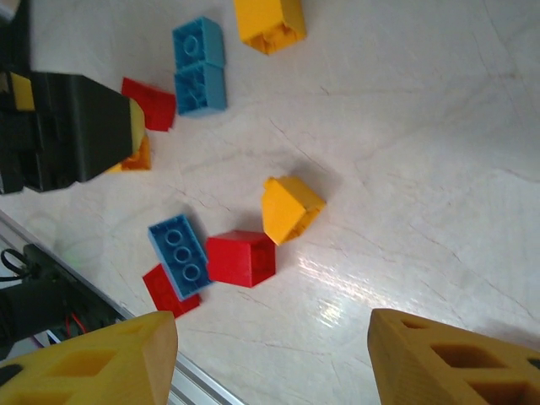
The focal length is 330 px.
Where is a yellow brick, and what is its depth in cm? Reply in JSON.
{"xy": [271, 24], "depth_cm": 19.3}
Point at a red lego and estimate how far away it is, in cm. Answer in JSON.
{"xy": [240, 255], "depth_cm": 22.3}
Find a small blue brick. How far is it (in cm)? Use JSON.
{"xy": [201, 96], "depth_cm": 25.3}
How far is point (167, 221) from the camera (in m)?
0.273
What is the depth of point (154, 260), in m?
0.319
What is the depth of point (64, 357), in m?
0.067
